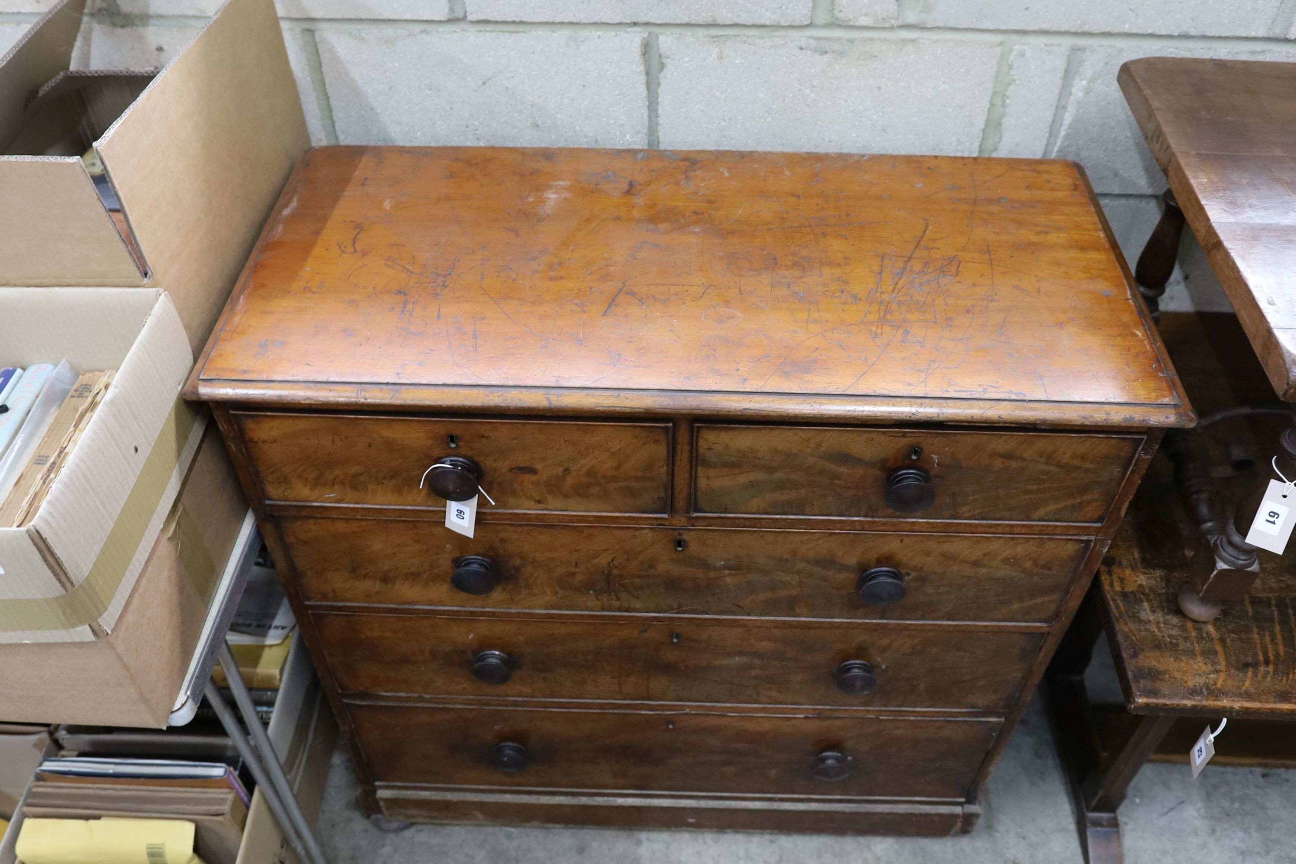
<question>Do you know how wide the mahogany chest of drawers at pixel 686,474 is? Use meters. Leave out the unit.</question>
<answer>1.00</answer>
